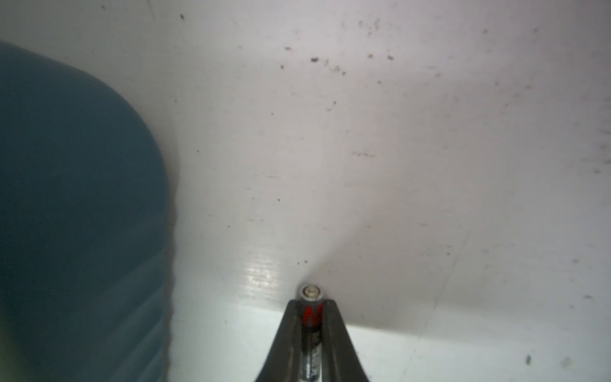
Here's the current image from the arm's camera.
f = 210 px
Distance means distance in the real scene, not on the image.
> how far between point (303, 203) and point (374, 56)
about 55 mm
> From this vantage point, how far off is point (303, 203)?
about 86 mm
> In terms of distance from the camera, by what margin does point (247, 243) exceed point (374, 56)?
about 20 mm
> What's the 3D distance point (247, 243) to point (485, 304)?
about 101 mm
> Distance of point (193, 161) from the lens?
about 87 mm
> How far apart are point (267, 281) and point (319, 200) in real space, point to point?
about 43 mm
